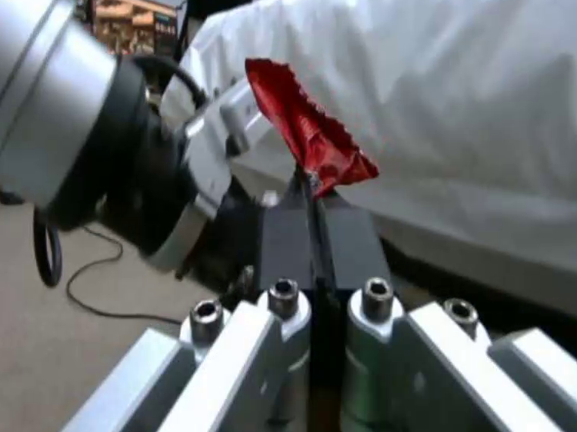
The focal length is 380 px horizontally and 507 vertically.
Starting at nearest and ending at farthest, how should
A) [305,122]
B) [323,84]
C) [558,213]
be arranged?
1. [305,122]
2. [558,213]
3. [323,84]

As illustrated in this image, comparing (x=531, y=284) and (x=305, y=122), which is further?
(x=531, y=284)

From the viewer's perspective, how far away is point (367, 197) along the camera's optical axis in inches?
15.48

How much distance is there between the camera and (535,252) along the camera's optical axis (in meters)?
0.283

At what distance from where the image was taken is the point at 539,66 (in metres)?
0.273

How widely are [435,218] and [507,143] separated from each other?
7.5 cm

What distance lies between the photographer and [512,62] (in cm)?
28.5

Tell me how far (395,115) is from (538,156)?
11.8cm

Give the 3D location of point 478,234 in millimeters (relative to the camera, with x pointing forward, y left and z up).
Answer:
(310, -157, -11)

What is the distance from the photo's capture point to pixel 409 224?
358 mm

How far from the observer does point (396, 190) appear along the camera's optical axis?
1.187 feet

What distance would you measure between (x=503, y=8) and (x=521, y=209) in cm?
12.0

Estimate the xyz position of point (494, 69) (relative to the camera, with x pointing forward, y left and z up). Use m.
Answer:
(0.293, -0.161, 0.086)

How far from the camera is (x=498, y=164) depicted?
11.58 inches

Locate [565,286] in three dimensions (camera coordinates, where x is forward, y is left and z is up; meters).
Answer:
(0.280, -0.206, -0.039)

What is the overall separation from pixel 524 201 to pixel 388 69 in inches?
5.75

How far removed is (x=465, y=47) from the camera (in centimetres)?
31.0

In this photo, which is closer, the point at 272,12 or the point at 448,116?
the point at 448,116

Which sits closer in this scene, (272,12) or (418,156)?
(418,156)

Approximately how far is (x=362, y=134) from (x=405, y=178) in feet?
0.181

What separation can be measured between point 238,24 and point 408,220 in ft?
1.116

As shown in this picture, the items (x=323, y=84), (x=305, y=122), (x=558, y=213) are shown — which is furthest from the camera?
(x=323, y=84)

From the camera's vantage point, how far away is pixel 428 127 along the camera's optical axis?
0.330m
